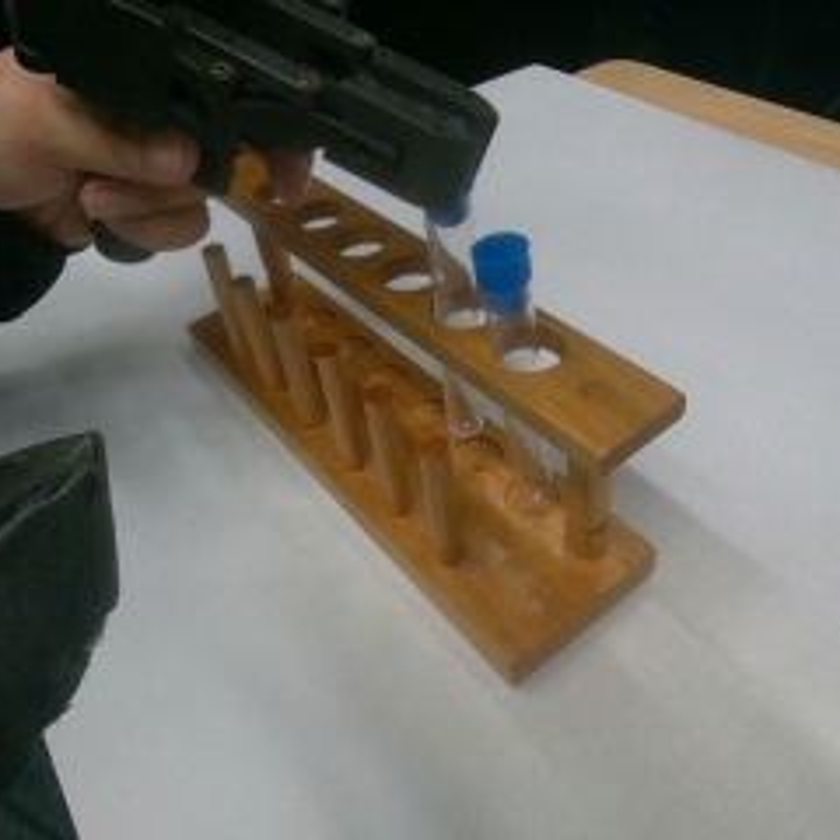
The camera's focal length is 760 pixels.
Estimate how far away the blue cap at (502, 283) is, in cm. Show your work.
Actual size ≈ 2.2 cm
Opposite edges: (502, 232), (502, 313)
Size in the image = 313 - 232 = 81 px
Distance = focal length × actual size / size in the image = 760 × 2.2 / 81 = 20.6 cm
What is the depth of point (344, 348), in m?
0.36
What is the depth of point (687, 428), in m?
0.32
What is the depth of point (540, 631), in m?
0.24
